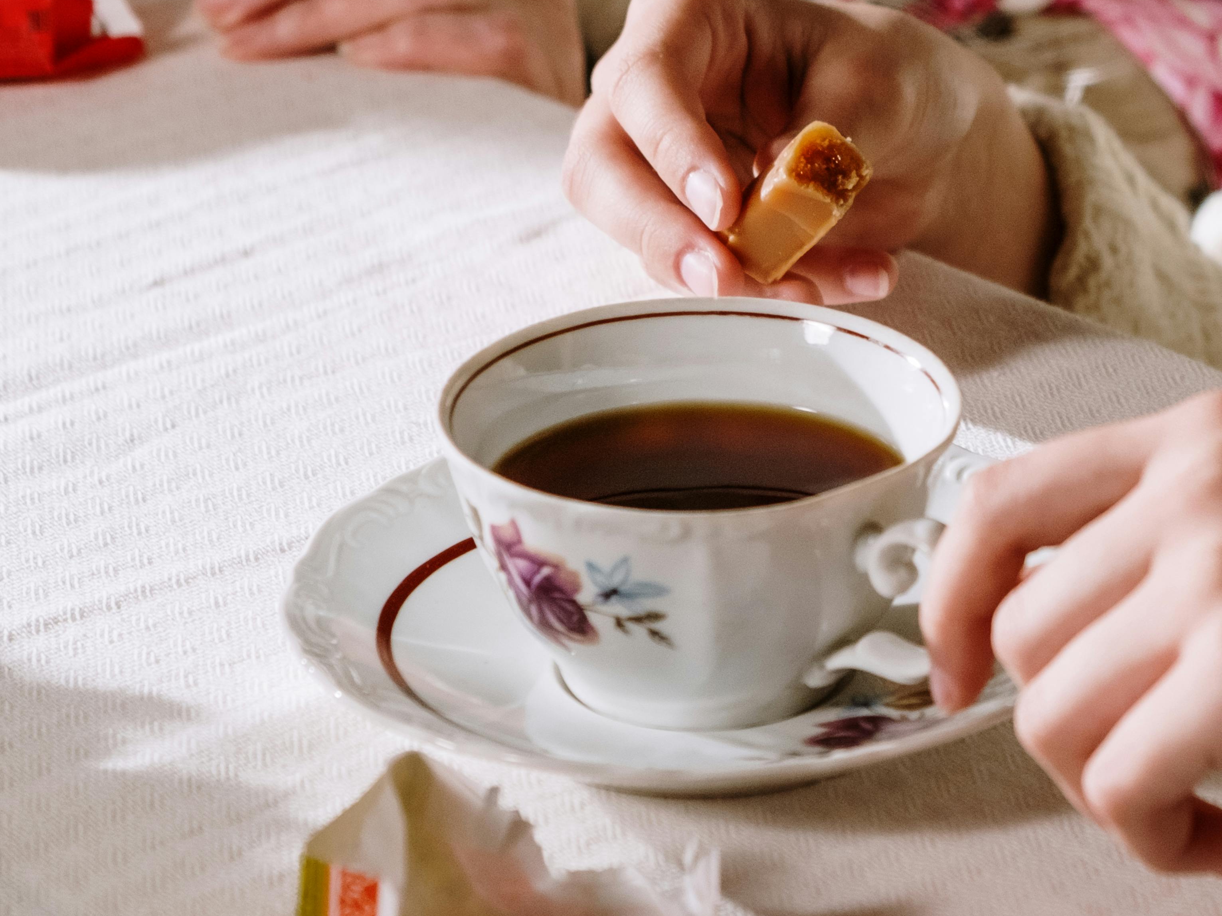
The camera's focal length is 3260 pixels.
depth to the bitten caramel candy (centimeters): 69
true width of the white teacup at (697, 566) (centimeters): 9
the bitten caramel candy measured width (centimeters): 2
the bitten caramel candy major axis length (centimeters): 3
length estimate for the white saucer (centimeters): 13
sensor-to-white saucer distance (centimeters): 61
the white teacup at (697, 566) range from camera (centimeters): 58
